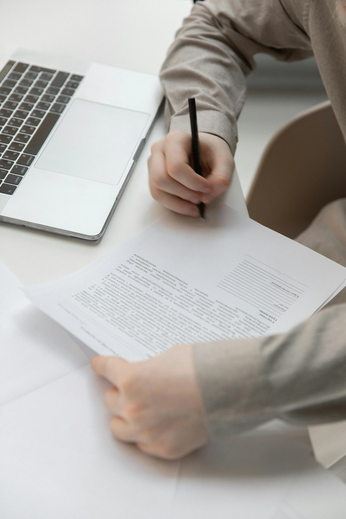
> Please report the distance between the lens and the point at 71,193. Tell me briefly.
I'd estimate 28.7 inches.
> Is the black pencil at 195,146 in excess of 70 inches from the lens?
No
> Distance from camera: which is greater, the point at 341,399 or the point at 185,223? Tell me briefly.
Probably the point at 185,223.
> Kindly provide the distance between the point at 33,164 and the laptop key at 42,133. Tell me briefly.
It's about 2.2 inches.
